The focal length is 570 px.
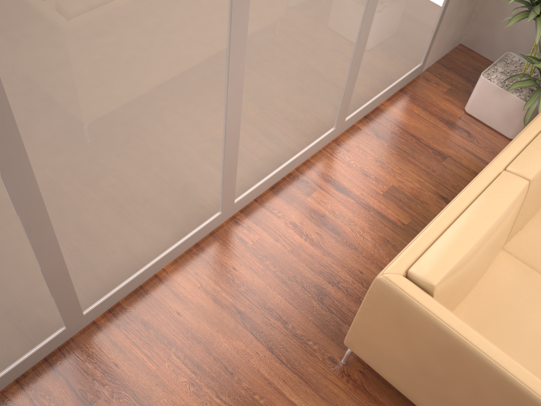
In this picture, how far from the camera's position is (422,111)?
4.08 m

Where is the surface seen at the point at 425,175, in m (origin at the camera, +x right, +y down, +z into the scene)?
(1.00, -0.18, 3.68)

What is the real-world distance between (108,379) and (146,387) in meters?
0.18

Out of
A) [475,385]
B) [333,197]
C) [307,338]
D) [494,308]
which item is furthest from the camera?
[333,197]

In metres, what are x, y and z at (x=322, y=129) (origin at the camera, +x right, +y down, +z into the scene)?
(0.32, -0.45, 3.55)

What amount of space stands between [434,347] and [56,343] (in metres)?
1.72

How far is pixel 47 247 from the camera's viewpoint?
7.14 feet

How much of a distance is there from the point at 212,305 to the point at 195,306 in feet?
0.29

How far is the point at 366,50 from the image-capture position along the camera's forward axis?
336cm

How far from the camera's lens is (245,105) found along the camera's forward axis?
2691mm

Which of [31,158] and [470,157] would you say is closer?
[31,158]

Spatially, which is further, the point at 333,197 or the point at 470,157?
the point at 470,157

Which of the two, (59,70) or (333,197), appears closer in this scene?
(59,70)

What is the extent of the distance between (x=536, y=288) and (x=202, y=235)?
1725 mm

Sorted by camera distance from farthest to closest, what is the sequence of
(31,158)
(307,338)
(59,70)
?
(307,338)
(31,158)
(59,70)

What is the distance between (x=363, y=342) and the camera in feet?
8.26

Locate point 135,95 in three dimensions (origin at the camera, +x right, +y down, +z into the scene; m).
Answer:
(-0.49, -0.39, 2.08)

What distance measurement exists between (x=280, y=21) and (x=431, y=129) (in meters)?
1.82

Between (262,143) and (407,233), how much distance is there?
1.03 meters

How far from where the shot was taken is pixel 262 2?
2.34 metres

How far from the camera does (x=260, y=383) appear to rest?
267 centimetres

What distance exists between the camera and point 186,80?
7.39 feet

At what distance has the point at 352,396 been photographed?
8.78ft
